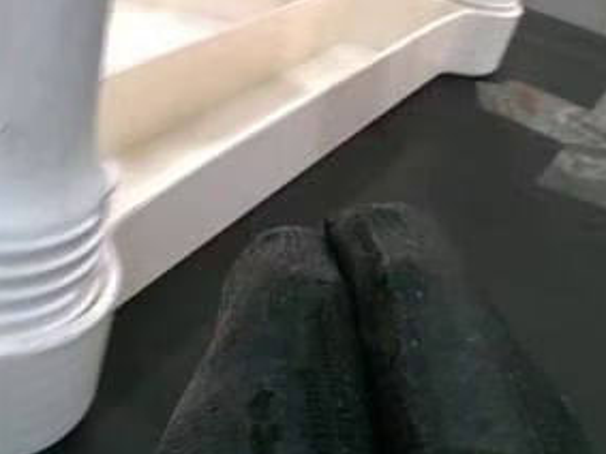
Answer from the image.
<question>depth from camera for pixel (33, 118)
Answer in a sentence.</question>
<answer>From where the picture was taken, pixel (33, 118) is about 16.6 centimetres away.</answer>
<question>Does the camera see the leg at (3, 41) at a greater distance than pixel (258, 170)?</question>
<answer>Nope</answer>
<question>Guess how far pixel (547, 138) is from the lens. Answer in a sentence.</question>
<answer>The image puts pixel (547, 138) at a depth of 44.3 centimetres.</answer>
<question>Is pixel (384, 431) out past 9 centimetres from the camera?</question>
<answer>Nope</answer>
